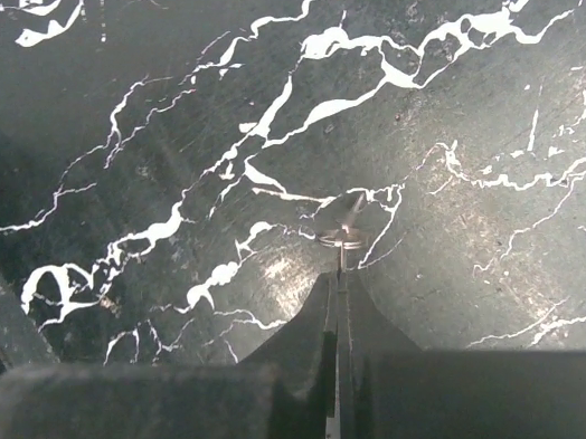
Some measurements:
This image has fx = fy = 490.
* **the spot at <323, 57> z distance from camera:** 21.0 centimeters.
* **the tiny pale silvery metal key located at <342, 244> distance from viewpoint:** 21.1 centimeters.
* **the spot at <100, 83> depth from viewpoint:** 22.8 centimeters.
* **lens-to-spot at <141, 118> distance:** 22.6 centimeters.
* **3D distance between the tiny pale silvery metal key located at <342, 244> and the spot at <323, 57>:** 8.2 centimeters.
